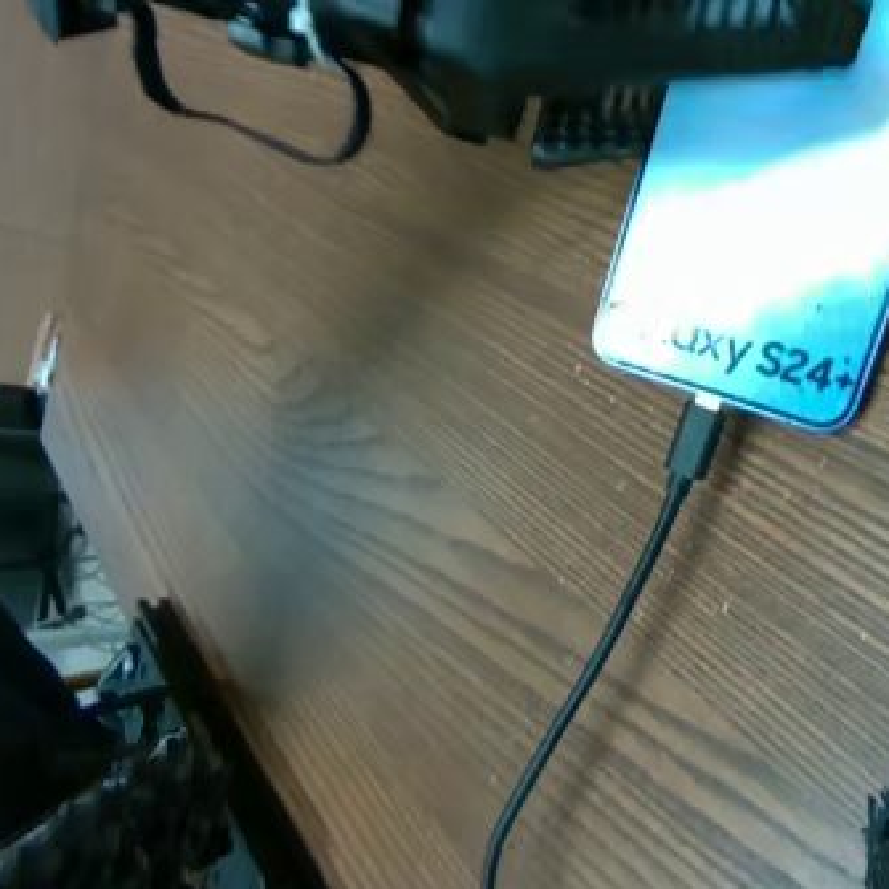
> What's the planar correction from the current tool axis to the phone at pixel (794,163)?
right: 0.062 m, then up: 0.051 m
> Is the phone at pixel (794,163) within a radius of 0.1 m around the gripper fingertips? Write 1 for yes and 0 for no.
0
